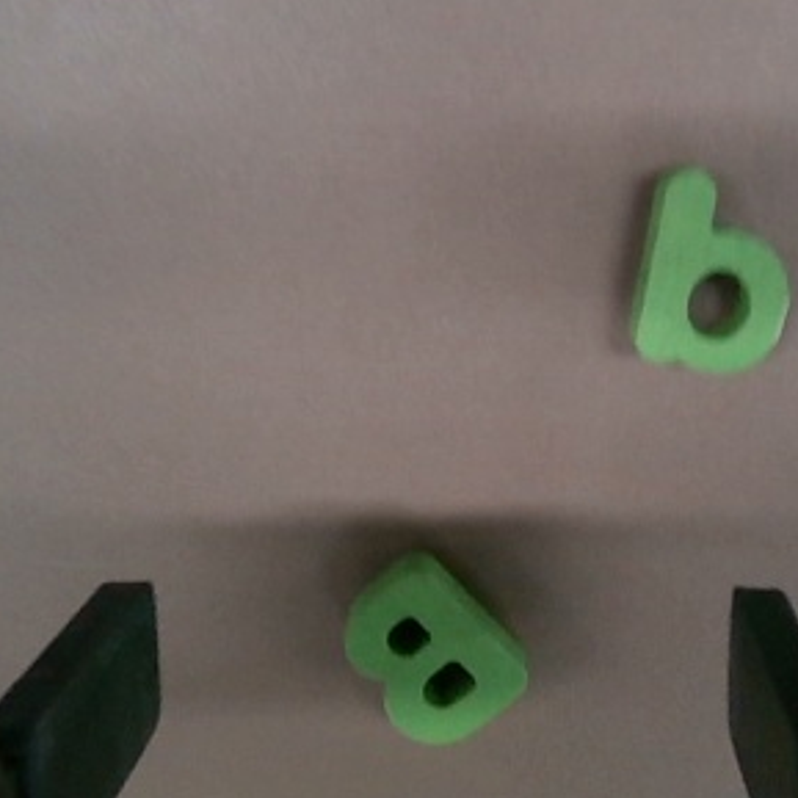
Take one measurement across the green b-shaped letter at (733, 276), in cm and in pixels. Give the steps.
Actual size ≈ 2.5 cm
Endpoints: (640, 259), (787, 287)
Size in the image = √((787 − 640)² + (287 − 259)²) = 150 px
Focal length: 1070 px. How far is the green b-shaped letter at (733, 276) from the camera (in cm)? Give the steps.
Depth = focal length × actual size ÷ size in the image = 1070 × 2.5 ÷ 150 = 17.8 cm
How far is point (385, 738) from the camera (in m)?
0.201
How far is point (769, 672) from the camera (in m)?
0.128
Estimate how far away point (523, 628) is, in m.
0.196
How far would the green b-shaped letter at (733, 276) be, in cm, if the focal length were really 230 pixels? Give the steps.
Depth = focal length × actual size ÷ size in the image = 230 × 2.5 ÷ 150 = 3.8 cm
